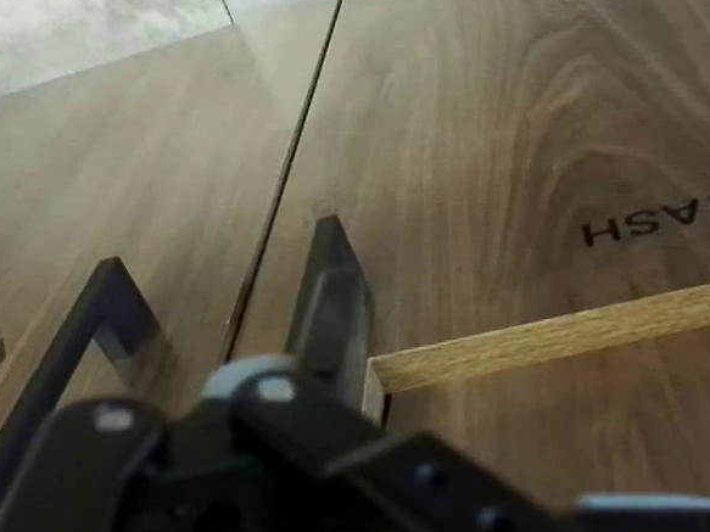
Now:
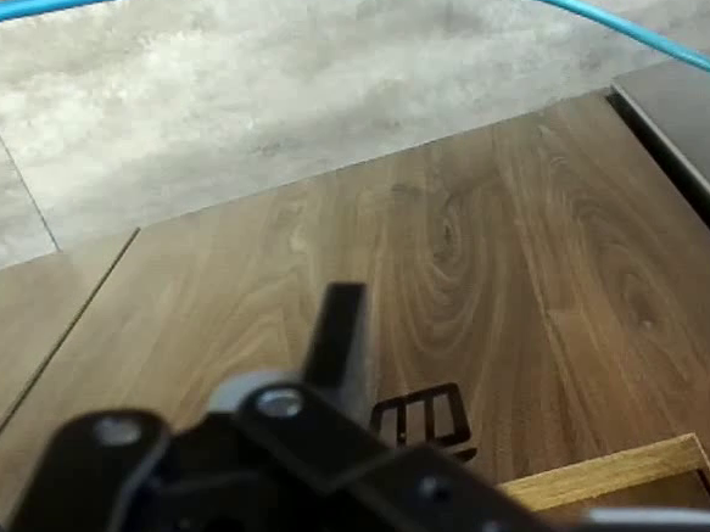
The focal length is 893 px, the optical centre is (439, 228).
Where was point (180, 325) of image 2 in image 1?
[460, 75]
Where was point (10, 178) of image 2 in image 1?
out of view
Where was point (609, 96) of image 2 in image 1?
out of view
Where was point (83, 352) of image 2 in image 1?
[347, 104]
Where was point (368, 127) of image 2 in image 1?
out of view
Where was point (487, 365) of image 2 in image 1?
out of view
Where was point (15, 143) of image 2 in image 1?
out of view
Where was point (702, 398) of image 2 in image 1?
out of view
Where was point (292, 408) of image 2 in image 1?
on the gripper
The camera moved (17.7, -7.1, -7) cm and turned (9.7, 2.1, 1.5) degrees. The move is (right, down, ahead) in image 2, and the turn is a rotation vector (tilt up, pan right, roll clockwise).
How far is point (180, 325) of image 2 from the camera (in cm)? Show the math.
In image 1: (460, 75)
Lens distortion: small
Without the rotation = (460, 75) rotated by (-9.7, -2.1, -1.5) degrees = (425, 228)
Shift in x = 425 - 180 = 245 px
Pixels from centre = 425 - 439 = -14 px
Depth = (focal length × move right - pixels from centre × move ahead) / shift = (893 × 17.7 - (-14) × (-7)) / 245 = (15806.1 - 98) / 245 = 15708.1 / 245 = 64.1 cm
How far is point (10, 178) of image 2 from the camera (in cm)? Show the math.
In image 1: out of view, so can't triangulate
Estimated depth ≈ 96.2 cm
